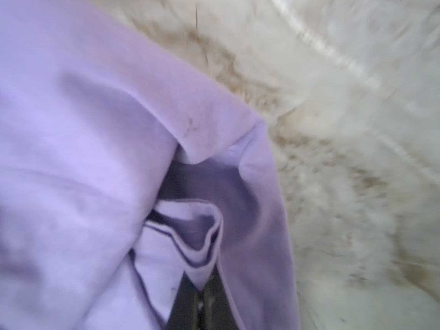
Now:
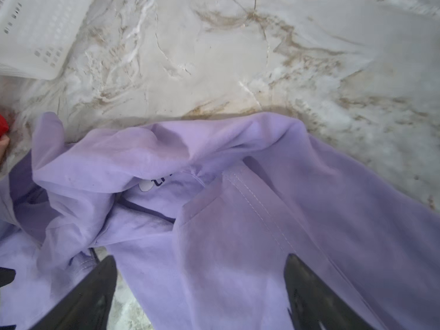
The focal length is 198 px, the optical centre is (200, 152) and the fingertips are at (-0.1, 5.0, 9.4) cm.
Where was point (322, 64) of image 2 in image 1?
[261, 99]
